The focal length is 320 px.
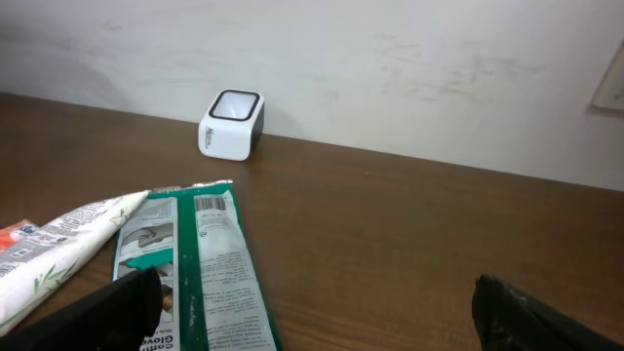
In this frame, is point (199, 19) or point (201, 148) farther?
point (199, 19)

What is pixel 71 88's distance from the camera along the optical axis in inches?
28.19

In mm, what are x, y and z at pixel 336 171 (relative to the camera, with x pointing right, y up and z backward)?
(47, 6, -544)

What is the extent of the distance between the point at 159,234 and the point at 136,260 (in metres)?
0.040

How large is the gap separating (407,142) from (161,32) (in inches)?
20.56

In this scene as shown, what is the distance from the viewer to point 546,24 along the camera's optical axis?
1.536 feet

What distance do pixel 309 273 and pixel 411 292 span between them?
0.348 ft

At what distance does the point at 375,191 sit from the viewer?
1.612 ft

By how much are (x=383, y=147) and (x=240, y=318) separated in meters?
0.449

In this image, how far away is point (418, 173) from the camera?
0.562 m

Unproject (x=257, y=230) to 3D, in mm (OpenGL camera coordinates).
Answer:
(-62, -68, -386)

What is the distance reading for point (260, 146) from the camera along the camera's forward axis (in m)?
0.603

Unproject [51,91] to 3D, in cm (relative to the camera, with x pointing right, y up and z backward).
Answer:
(-60.3, 19.5, -73.2)

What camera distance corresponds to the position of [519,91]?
0.519 meters

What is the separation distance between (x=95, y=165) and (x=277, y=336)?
0.416m

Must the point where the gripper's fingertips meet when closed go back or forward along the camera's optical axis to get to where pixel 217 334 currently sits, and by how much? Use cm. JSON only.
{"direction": "forward", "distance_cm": 15.3}

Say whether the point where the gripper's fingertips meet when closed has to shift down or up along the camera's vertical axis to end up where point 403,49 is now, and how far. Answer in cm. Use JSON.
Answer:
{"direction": "up", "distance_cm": 24.5}

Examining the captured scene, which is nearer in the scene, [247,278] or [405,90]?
[247,278]

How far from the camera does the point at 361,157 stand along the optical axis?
60.0 centimetres

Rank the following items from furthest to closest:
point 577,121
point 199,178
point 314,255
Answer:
point 577,121, point 199,178, point 314,255

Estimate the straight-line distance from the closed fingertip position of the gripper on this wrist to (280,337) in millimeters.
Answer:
201

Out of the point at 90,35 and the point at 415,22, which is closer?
the point at 415,22

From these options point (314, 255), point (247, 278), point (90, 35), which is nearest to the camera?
point (247, 278)

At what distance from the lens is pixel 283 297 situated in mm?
301

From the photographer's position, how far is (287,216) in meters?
0.415

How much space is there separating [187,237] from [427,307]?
0.256 metres

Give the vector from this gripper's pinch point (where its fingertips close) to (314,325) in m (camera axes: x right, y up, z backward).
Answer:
(0.005, -0.098, -0.184)
